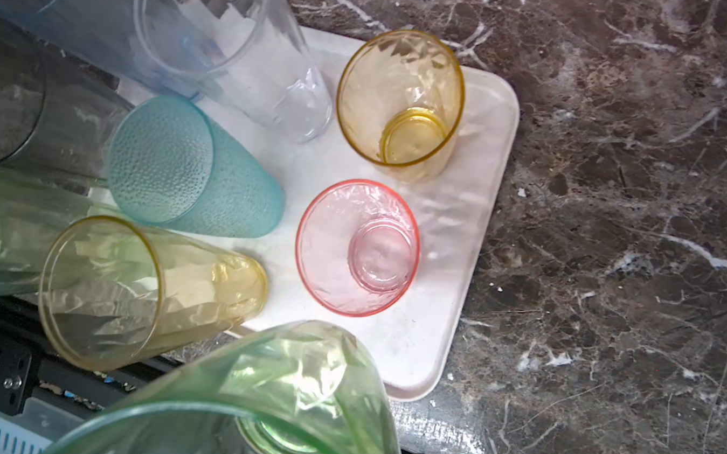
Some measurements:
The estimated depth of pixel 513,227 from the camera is 30.1 cm.
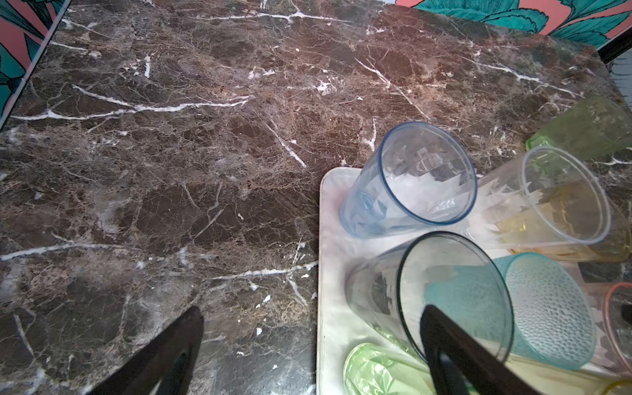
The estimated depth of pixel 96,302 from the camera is 22.7 cm.
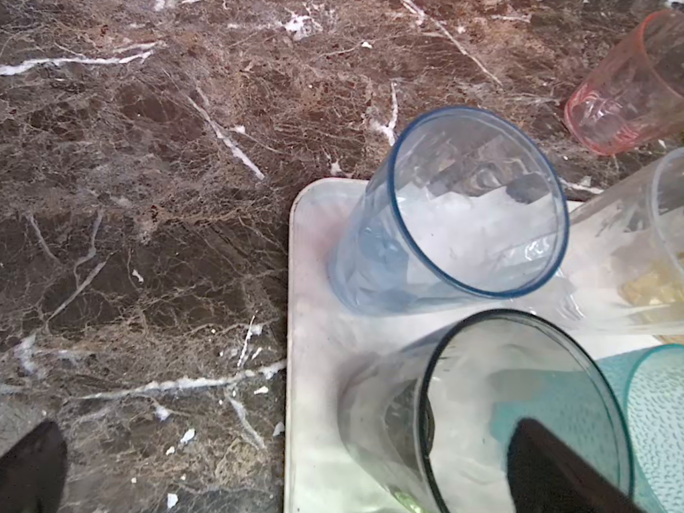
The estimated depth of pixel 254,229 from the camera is 31.8 cm.
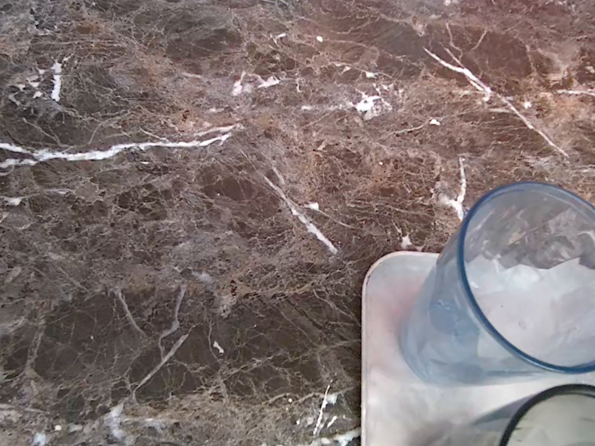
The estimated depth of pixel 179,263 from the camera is 32.1 cm.
